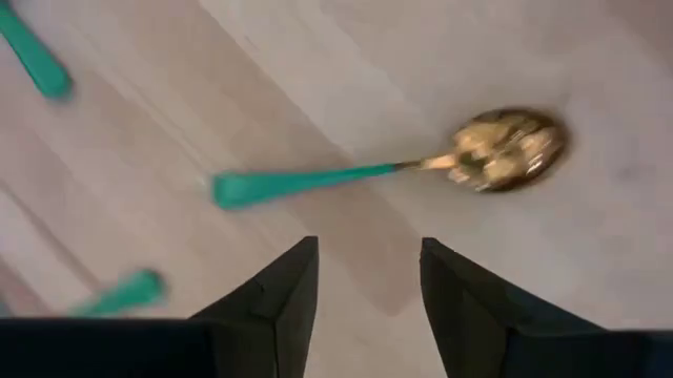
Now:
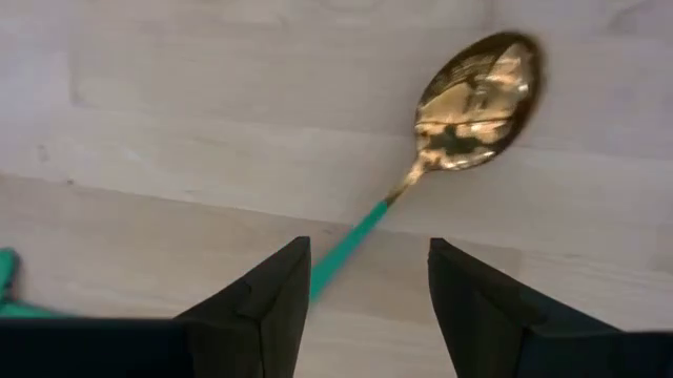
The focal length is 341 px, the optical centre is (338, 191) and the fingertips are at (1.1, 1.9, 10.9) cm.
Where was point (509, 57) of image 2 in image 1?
[545, 135]
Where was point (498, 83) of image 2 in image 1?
[525, 149]
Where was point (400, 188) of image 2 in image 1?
[409, 165]
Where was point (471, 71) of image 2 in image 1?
[515, 126]
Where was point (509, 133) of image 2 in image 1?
[507, 184]
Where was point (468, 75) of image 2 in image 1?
[511, 126]
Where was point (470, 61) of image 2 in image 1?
[520, 118]
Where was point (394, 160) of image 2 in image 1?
[421, 143]
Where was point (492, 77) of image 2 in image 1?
[525, 142]
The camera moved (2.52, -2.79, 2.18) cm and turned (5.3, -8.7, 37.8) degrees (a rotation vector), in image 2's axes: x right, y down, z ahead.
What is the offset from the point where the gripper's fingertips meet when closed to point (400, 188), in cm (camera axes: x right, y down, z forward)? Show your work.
Match in image 1: (409, 165)
Lens distortion: small
With the camera's turn undone = (409, 165) rotated by (-5.3, 8.7, -37.8) degrees = (438, 138)
Disparity in y = 138 − 188 = -50 px
Pixels from centre = 138 − 191 = -53 px
Depth = (focal length × move down − pixels from centre × move ahead) ÷ disparity = (341 × (-2.79) − (-53) × 2.18) ÷ (-50) = (-951.39 − (-115.54)) ÷ (-50) = -835.85 ÷ (-50) = 16.7 cm
Right of the camera = (x − centre x) × depth ÷ focal length = (400 − 338) × 16.7 ÷ 341 = 3.0 cm
Down from the camera = (y − centre y) × depth ÷ focal length = (188 − 191) × 16.7 ÷ 341 = -0.1 cm
Offset = (right, down, depth) − fingertips = (3.0, -0.1, 16.7) − (1.1, 1.9, 10.9) = (1.9, -2.0, 5.8) cm
Would the fingertips close on that exact spot? no
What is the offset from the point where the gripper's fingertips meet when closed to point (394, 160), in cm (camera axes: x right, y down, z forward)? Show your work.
Match in image 1: (421, 143)
Lens distortion: small
With the camera's turn undone = (421, 143) rotated by (-5.3, 8.7, -37.8) degrees = (434, 113)
Disparity in y = 113 − 160 = -47 px
Pixels from centre = 113 − 191 = -78 px
Depth = (focal length × move down − pixels from centre × move ahead) ÷ disparity = (341 × (-2.79) − (-78) × 2.18) ÷ (-47) = (-951.39 − (-170.04)) ÷ (-47) = -781.35 ÷ (-47) = 16.6 cm
Right of the camera = (x − centre x) × depth ÷ focal length = (394 − 338) × 16.6 ÷ 341 = 2.7 cm
Down from the camera = (y − centre y) × depth ÷ focal length = (160 − 191) × 16.6 ÷ 341 = -1.5 cm
Offset = (right, down, depth) − fingertips = (2.7, -1.5, 16.6) − (1.1, 1.9, 10.9) = (1.6, -3.4, 5.7) cm
Would the fingertips close on that exact spot? no
